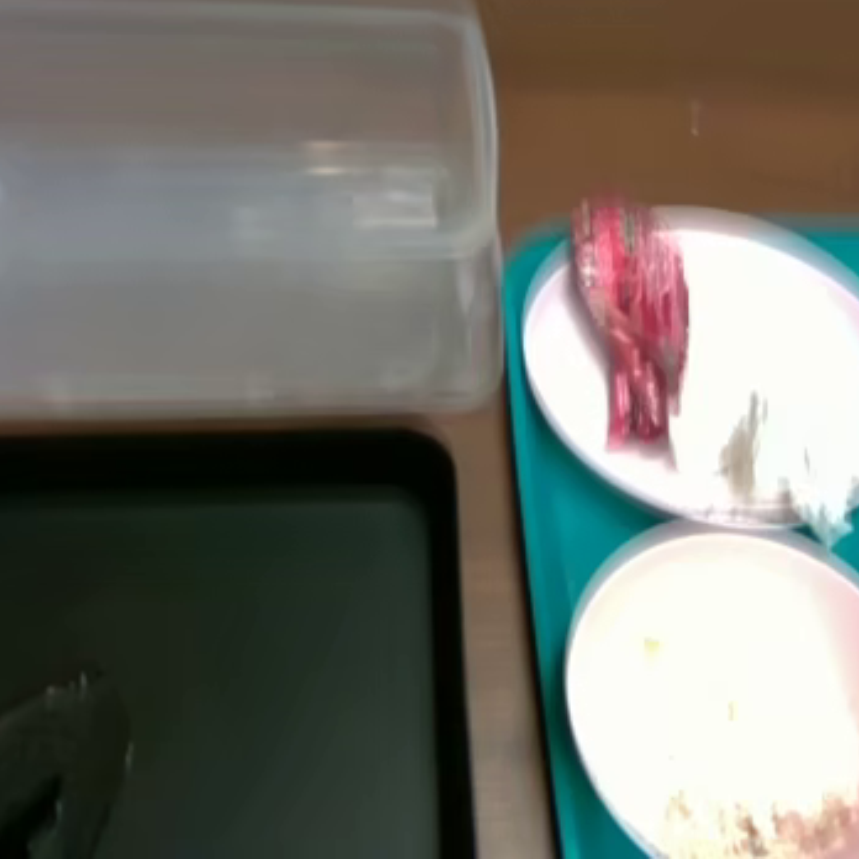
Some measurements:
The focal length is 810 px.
Prompt: Which side edge, left or right, would the crinkled red wrapper leave the frame through if it took the longest horizontal path out?
Response: Left

Prompt: If the crinkled red wrapper were pushed directly away from the centre of the photo, which way would it move in the image, left or right?
Response: Right

